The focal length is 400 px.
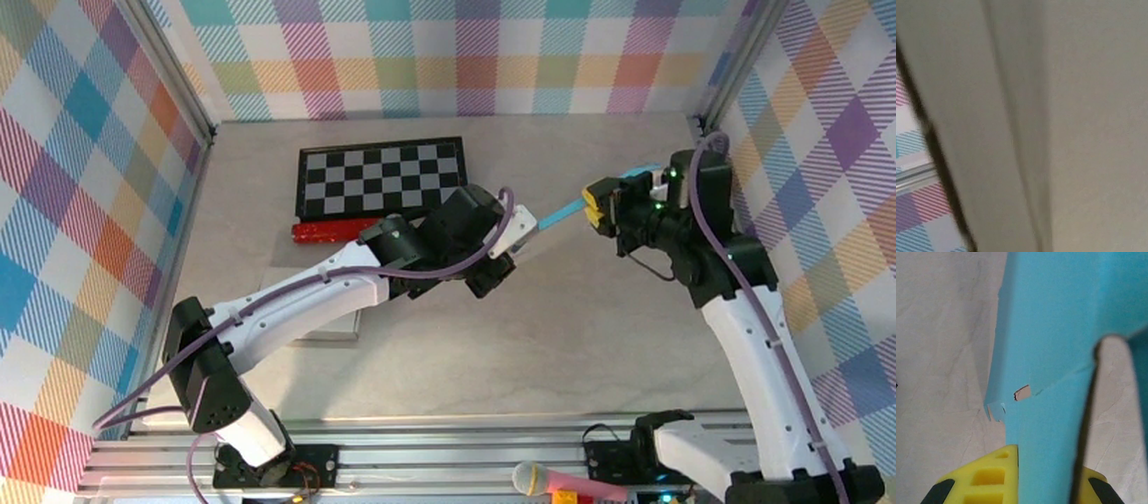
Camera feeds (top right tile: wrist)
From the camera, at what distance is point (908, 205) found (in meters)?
0.93

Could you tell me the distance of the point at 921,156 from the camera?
3.070 feet

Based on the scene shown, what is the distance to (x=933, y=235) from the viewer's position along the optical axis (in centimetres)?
89.9

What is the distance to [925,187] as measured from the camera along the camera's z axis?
3.165 feet

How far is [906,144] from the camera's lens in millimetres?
868

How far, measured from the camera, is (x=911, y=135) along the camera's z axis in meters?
0.85

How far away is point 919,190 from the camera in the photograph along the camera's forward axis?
0.96 metres
